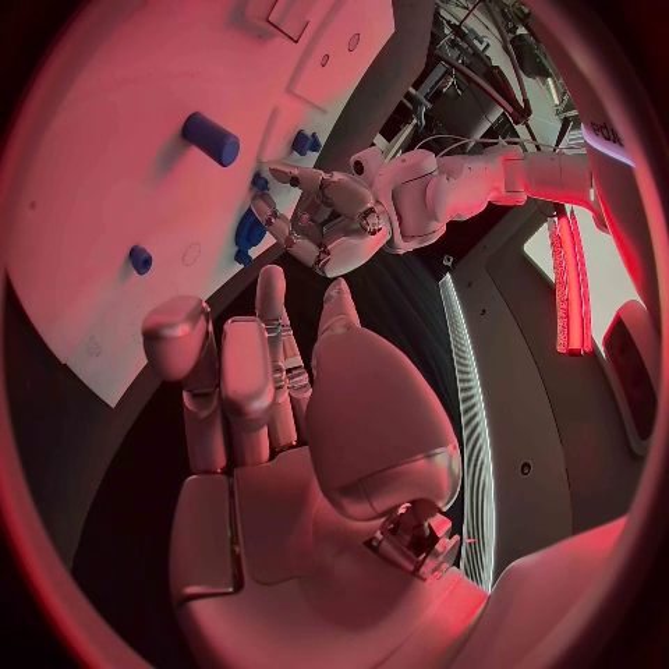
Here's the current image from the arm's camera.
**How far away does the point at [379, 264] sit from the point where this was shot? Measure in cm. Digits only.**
161.2

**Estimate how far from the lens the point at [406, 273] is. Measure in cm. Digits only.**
188.9

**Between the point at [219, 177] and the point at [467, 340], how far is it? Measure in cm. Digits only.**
231.5

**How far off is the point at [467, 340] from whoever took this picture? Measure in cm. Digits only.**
175.8

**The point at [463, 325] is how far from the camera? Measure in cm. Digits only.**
190.0

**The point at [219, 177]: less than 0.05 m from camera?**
no

